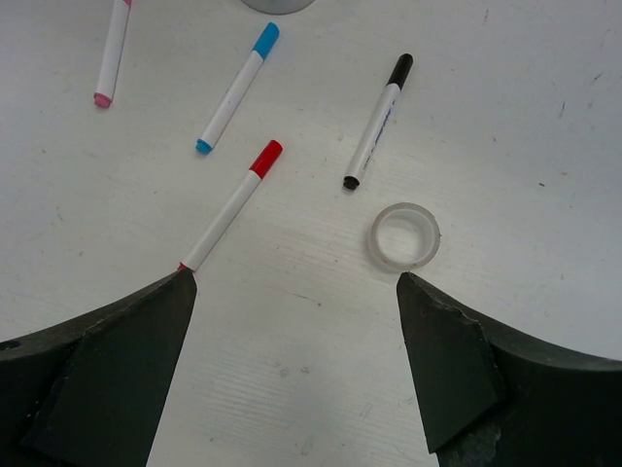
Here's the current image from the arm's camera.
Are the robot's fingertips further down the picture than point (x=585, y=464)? no
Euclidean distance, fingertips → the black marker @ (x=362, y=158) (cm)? 17
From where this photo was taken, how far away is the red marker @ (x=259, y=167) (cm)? 29
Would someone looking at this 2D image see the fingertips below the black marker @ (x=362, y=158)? yes
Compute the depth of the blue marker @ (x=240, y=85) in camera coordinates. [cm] 30
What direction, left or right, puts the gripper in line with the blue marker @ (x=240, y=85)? left
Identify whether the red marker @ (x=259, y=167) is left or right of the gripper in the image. left
